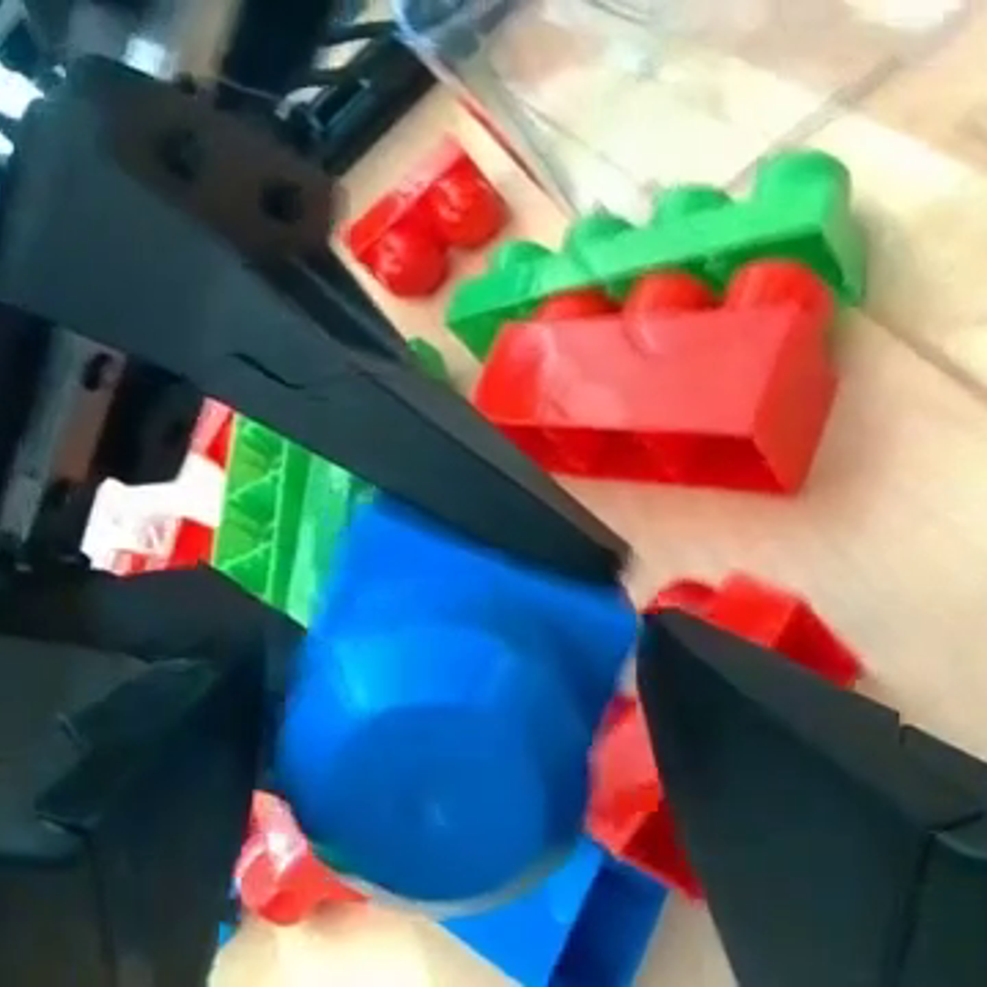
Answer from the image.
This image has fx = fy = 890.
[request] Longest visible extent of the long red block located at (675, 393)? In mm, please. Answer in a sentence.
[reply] The actual length of the long red block located at (675, 393) is close to 99 mm.
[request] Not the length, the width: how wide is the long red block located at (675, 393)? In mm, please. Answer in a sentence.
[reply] The physical width of the long red block located at (675, 393) comes out to 59 mm.
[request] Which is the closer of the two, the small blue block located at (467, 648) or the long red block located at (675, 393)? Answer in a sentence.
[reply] From the camera's viewpoint, the closer of the small blue block located at (467, 648) and the long red block located at (675, 393) is the small blue block.
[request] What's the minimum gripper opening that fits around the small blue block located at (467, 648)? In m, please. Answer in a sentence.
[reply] The small blue block located at (467, 648) is roughly 0.028 m across.
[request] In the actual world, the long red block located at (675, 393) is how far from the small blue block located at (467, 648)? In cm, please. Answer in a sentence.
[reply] Going straight from the long red block located at (675, 393) to the small blue block located at (467, 648) covers 16.8 cm.
